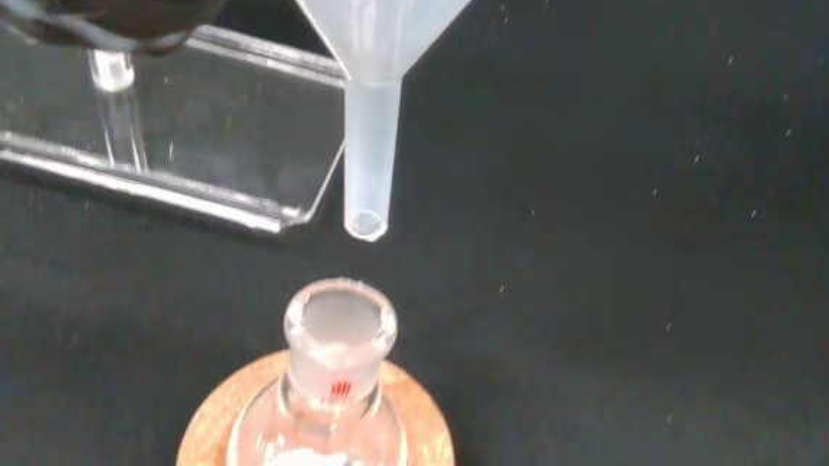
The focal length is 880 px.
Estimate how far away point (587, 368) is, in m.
0.33
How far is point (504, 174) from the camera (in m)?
0.39
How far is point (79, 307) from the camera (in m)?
0.31
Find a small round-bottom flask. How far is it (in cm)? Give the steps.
Pixel: (317, 444)
Endpoints: (265, 387), (406, 450)
Apparent size = √((406 - 265)² + (450 - 387)²) = 154 px
True size ≈ 4.4 cm
Depth = focal length × true size / apparent size = 880 × 4.4 / 154 = 25.1 cm
